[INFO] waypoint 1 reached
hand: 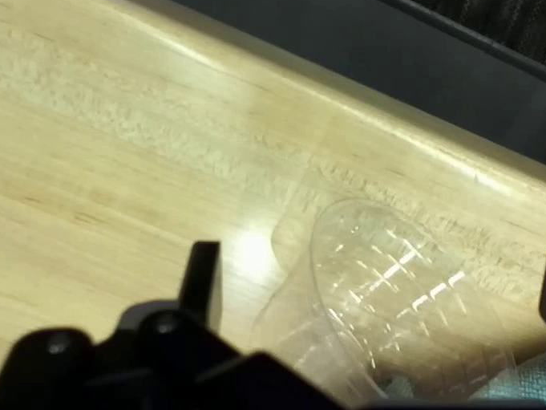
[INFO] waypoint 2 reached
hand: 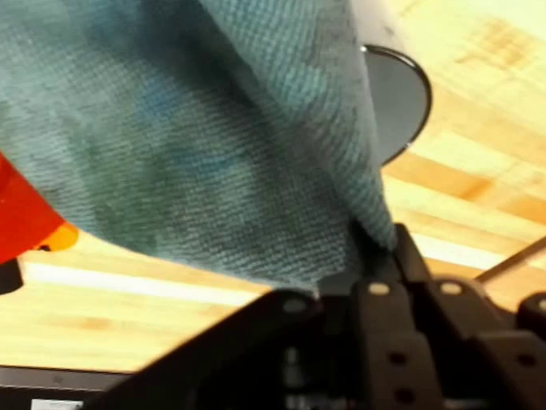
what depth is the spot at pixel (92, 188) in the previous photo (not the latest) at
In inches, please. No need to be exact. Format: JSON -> {"result_in": 10}
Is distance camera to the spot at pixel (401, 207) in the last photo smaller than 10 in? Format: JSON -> {"result": false}
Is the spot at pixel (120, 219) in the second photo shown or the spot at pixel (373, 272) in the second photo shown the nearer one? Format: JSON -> {"result": "spot at pixel (373, 272) in the second photo shown"}
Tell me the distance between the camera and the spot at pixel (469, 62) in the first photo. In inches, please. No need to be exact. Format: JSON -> {"result_in": 45}
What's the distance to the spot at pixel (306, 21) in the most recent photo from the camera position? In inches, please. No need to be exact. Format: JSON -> {"result_in": 5}
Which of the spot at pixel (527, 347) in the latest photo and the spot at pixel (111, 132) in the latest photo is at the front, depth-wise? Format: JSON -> {"result": "spot at pixel (527, 347) in the latest photo"}
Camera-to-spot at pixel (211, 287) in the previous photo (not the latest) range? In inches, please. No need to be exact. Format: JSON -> {"result_in": 5}
